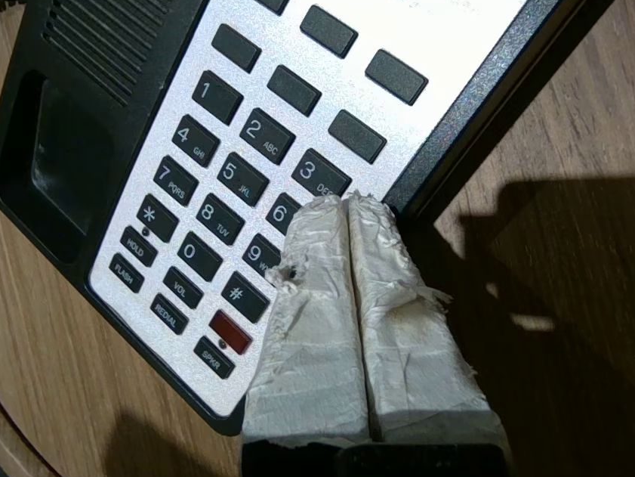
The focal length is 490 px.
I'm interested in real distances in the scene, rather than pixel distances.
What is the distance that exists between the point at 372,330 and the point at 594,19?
0.397 ft

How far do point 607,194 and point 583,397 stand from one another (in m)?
0.064

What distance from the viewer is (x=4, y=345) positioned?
25.1 cm

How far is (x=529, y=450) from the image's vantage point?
0.163 meters

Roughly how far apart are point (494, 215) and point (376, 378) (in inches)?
3.85

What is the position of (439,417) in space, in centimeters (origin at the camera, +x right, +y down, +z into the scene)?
(1.8, 2.7, 7.4)

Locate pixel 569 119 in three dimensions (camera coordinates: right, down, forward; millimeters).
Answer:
(76, -36, 149)

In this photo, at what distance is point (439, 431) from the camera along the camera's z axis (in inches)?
2.83

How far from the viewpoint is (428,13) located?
12.6cm

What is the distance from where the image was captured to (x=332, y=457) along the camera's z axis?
69 mm

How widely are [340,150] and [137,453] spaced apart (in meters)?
0.180

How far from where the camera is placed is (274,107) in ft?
0.480

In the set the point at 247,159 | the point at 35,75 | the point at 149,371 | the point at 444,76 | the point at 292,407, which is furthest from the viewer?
the point at 149,371

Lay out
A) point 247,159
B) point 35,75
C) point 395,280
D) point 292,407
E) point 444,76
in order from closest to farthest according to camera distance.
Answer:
point 292,407 → point 395,280 → point 444,76 → point 247,159 → point 35,75

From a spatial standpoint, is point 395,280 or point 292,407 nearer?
point 292,407

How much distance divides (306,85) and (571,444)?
141 millimetres

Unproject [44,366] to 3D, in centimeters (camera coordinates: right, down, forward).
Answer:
(-13.9, 6.5, 24.2)

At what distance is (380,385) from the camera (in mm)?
79

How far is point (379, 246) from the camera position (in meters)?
0.105

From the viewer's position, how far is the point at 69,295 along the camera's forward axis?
0.235 metres

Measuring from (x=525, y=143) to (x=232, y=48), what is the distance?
0.096 meters

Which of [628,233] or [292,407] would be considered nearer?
[292,407]

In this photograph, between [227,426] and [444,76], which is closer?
[444,76]
